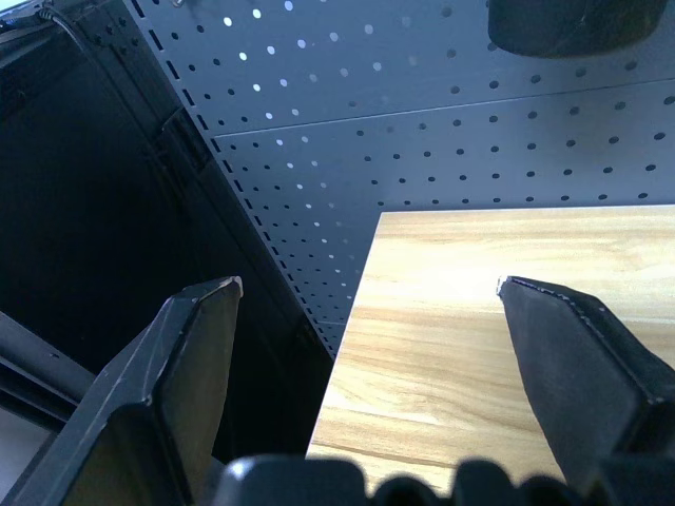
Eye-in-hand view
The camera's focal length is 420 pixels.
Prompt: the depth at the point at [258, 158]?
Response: 40.7 centimeters

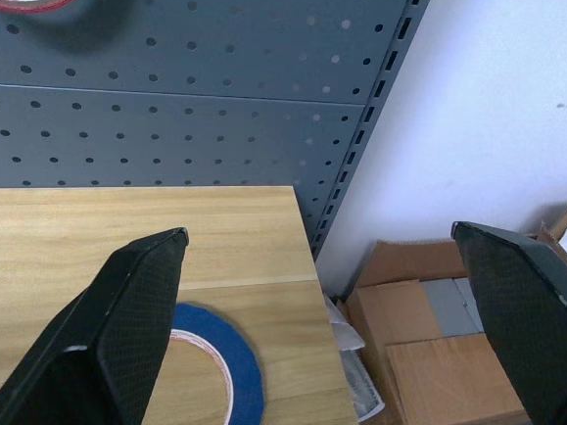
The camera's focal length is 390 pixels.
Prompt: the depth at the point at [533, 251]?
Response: 7.6 centimeters

